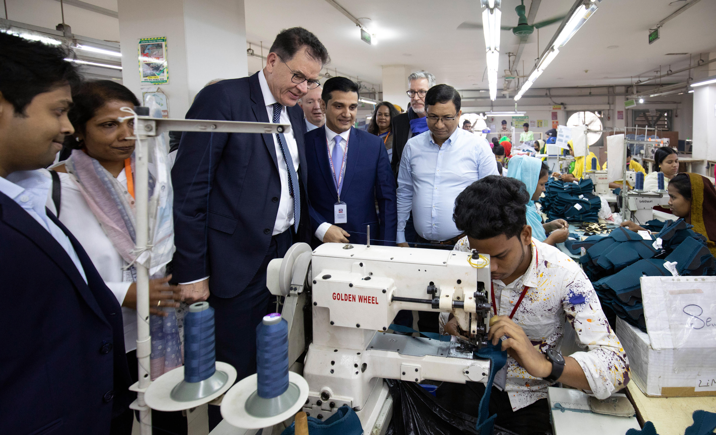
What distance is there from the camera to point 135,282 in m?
1.19

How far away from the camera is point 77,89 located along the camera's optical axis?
102 cm

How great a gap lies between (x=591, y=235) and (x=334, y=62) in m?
7.32

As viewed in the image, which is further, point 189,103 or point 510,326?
point 189,103

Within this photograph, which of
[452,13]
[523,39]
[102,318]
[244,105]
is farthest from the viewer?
[452,13]

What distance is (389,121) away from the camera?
326cm

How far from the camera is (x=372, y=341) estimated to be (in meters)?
1.26

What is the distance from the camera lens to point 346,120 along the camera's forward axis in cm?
210

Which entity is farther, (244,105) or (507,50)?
(507,50)

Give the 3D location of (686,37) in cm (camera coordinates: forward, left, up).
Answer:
(752, -617, 338)

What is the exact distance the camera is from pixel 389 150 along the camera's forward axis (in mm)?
3086

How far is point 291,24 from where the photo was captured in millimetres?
6129

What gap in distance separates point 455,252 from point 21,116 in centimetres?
108

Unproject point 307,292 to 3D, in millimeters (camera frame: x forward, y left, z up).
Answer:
(1208, 152, -227)

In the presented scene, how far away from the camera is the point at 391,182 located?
2219 mm

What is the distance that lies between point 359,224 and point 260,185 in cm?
73

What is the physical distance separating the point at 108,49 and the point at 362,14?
3.28m

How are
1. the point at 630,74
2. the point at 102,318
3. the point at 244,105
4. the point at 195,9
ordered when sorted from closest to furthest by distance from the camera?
the point at 102,318
the point at 244,105
the point at 195,9
the point at 630,74

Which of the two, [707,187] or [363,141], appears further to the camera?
[707,187]

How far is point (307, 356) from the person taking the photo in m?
1.19

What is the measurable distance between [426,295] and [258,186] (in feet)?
2.44

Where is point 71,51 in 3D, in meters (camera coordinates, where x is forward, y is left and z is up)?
(1.01, 0.73, 0.42)

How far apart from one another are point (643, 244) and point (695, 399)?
71 centimetres
